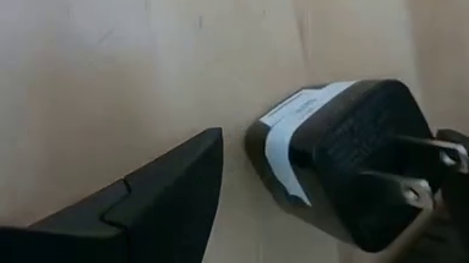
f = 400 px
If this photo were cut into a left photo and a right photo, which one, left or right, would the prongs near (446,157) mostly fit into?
Right
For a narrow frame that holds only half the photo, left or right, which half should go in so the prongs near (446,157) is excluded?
Left
